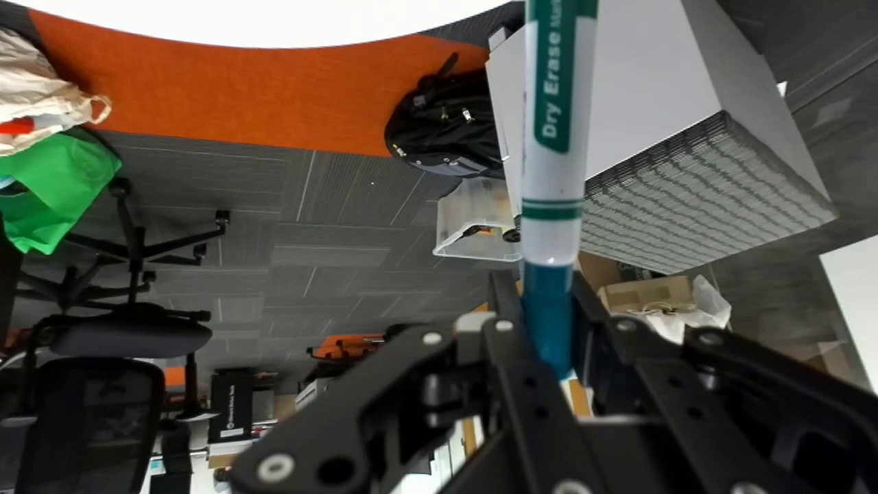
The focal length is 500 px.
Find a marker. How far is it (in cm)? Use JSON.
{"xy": [558, 165], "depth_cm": 12.6}
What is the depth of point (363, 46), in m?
1.38
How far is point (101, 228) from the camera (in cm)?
215.0
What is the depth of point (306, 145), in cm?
178.0
